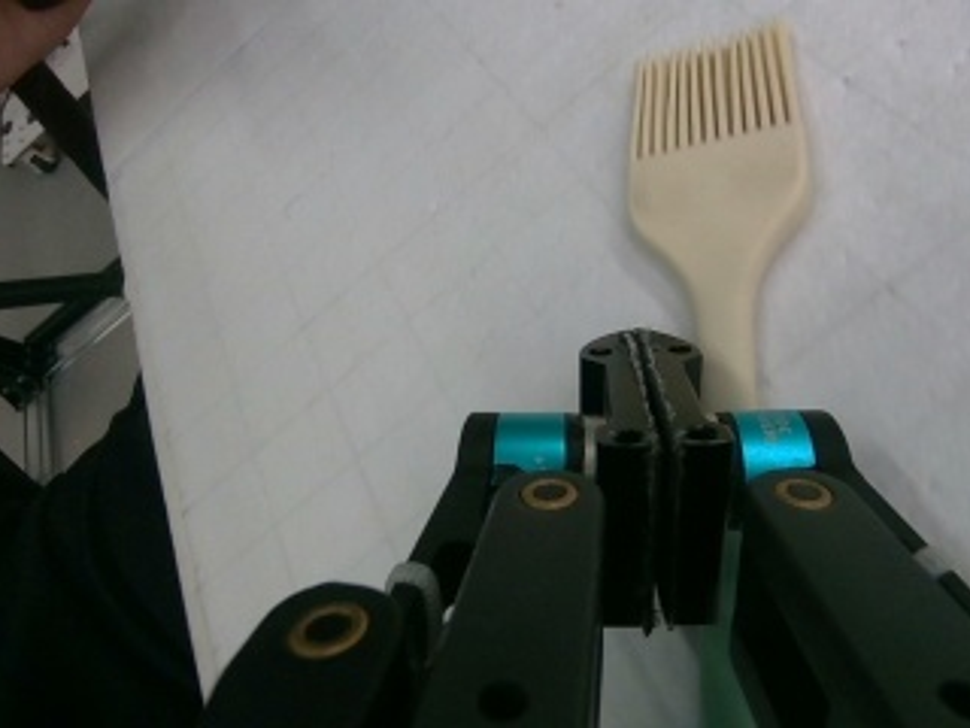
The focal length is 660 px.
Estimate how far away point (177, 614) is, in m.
0.252
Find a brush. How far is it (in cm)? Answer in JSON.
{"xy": [719, 150], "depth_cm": 11.6}
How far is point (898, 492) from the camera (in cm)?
9.3
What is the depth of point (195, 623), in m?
0.140
